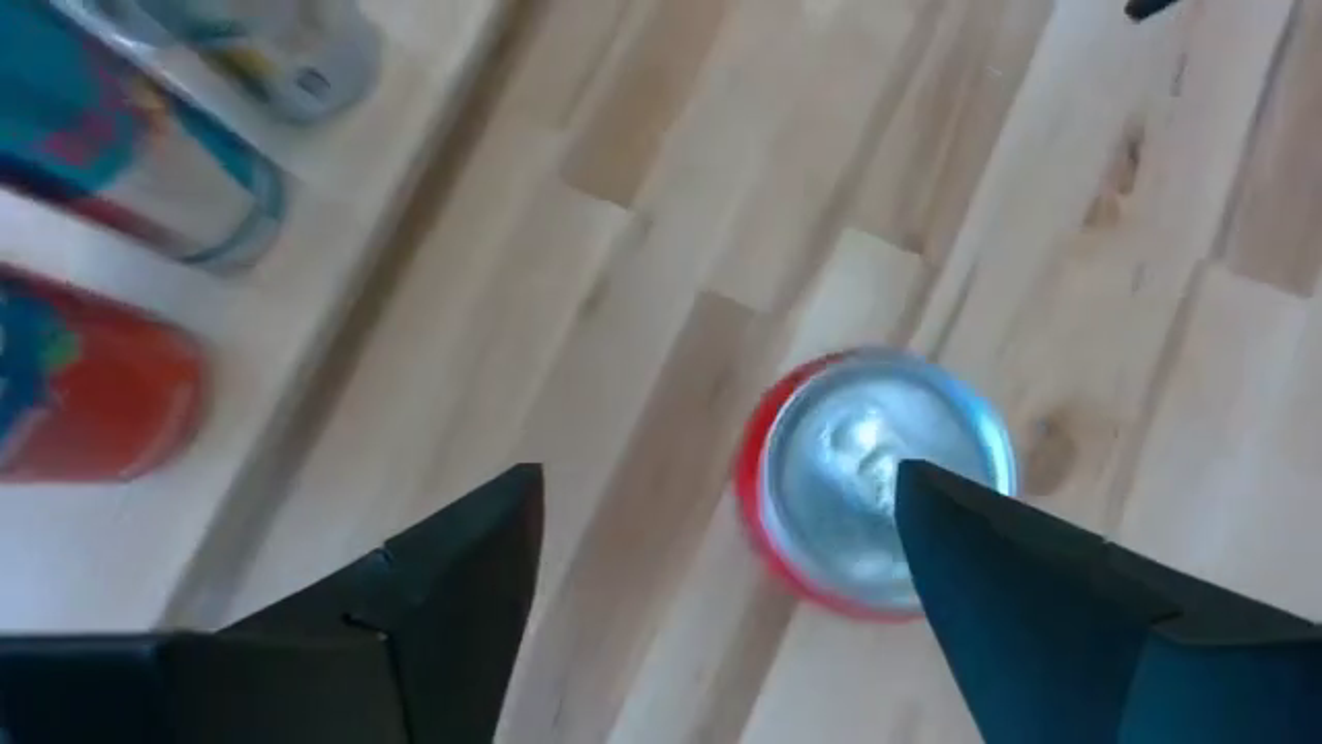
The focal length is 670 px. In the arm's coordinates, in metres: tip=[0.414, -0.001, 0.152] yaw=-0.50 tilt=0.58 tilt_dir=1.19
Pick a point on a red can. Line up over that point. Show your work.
Red can: pixel (104, 370)
Where the gripper would land: (723, 515)
Offset right in the picture: about -0.185 m
Offset up in the picture: about 0.041 m
Picture right, in the arm's axes = (cos(yaw), sin(yaw)) = (cos(-0.50), sin(-0.50)) = (0.878, -0.479)
Picture up, in the arm's axes = (-sin(yaw), cos(yaw)) = (0.479, 0.878)
Move = offset right * picture right + offset up * picture up = -0.185 * (0.878, -0.479) + 0.041 * (0.479, 0.878) = (-0.143, 0.125) m
Target = tip + move = (0.414, -0.001) + (-0.143, 0.125) = (0.271, 0.124) m
Distance to move = sqrt((-0.143)^2 + 0.125^2) = 0.190 m
Lined up before moving (within 0.02 m)? 0.190 >= 0.02, so no
